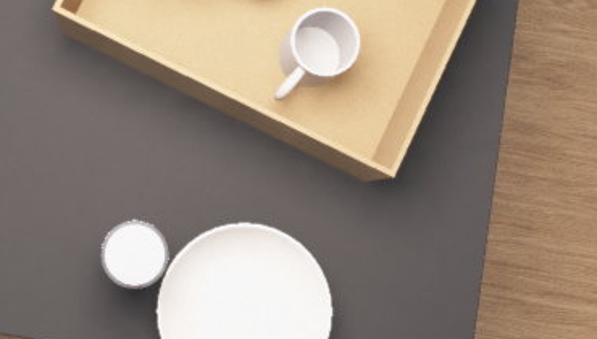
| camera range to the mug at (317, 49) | 109 centimetres |
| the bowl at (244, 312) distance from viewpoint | 106 centimetres |
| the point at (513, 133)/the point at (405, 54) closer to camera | The point at (405, 54) |
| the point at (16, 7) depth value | 104 centimetres |
